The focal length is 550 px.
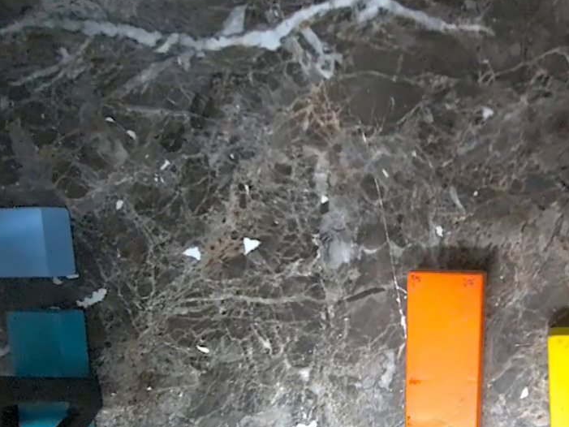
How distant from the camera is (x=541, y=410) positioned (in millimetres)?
189

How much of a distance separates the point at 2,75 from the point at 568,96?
0.252 metres

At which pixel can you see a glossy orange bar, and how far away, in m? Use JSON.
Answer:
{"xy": [443, 391], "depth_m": 0.194}

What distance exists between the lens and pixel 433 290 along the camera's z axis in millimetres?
197

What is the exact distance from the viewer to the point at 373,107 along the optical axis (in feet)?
0.735

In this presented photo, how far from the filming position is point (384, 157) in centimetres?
22.2

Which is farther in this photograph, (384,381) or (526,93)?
(384,381)

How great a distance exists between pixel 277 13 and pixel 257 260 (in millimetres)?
93

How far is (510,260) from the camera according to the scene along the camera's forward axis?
198 mm

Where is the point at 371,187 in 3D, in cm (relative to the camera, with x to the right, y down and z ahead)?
(3.6, -1.0, 22.4)

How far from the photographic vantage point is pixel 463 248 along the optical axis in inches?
8.12

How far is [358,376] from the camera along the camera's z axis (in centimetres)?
22.6

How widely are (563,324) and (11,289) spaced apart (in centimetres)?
26.1

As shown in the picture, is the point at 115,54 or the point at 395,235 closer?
the point at 395,235

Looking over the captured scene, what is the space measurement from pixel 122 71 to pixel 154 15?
0.027 metres

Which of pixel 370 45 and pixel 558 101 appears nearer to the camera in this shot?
pixel 558 101

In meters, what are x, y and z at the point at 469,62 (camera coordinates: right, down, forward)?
(0.070, -0.053, 0.207)

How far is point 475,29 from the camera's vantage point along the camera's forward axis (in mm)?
206
